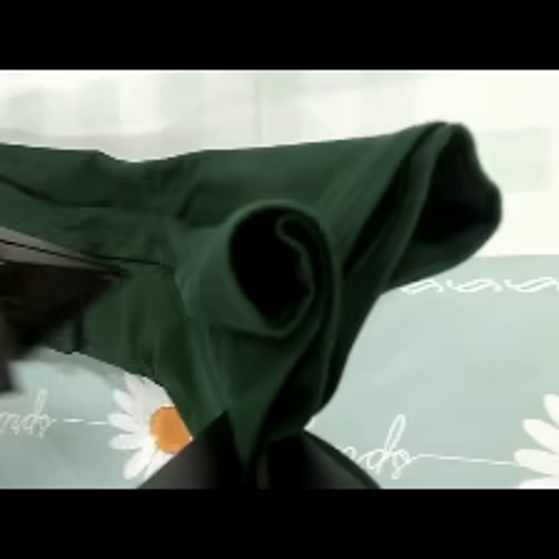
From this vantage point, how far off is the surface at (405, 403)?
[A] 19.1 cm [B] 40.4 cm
[B] 40.4 cm
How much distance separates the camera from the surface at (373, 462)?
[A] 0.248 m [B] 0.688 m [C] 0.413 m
[C] 0.413 m
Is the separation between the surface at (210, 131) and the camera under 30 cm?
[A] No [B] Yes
[A] No
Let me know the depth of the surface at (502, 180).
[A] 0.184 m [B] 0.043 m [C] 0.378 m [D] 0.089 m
[C] 0.378 m
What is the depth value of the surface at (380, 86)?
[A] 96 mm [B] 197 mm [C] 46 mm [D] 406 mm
[D] 406 mm
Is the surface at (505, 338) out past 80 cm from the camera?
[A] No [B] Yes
[A] No
